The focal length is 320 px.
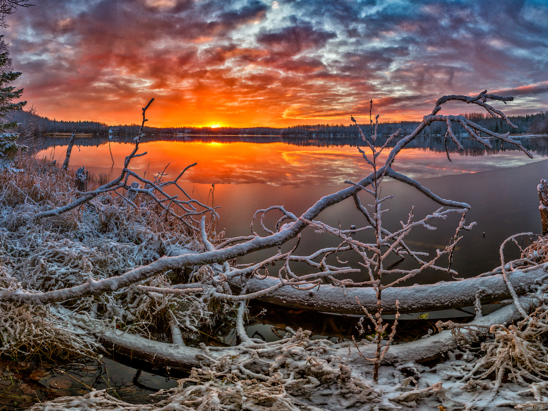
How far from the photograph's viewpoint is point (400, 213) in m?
9.70

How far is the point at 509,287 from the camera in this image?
160 inches

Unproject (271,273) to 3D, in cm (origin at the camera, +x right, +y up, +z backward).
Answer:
(-5, -134, -643)

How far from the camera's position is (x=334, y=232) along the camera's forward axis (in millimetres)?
3268

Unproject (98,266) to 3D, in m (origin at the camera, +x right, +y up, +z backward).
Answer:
(-2.73, -0.94, -5.07)

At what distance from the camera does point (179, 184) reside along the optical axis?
1358 cm

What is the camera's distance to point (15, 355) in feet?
11.3

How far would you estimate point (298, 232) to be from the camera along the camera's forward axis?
3.05 meters

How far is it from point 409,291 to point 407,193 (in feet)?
27.9

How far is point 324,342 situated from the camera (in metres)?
3.78

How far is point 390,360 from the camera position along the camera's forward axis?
3.34m

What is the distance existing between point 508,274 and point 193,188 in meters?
9.13

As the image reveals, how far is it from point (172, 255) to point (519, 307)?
509 cm

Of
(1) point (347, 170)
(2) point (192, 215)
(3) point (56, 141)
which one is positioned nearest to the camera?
(2) point (192, 215)

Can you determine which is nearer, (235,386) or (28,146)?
(235,386)

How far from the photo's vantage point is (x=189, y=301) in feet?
14.9

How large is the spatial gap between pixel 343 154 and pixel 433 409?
25.5 m

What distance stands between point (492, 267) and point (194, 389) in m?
6.37

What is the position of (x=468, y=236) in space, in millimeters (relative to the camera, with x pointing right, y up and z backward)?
(5019, -789, -8344)

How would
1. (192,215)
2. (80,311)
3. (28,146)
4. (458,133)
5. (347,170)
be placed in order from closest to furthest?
(80,311), (192,215), (28,146), (347,170), (458,133)

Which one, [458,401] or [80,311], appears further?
[80,311]

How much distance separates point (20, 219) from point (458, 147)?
7.14 metres

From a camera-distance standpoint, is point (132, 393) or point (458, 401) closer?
point (458, 401)
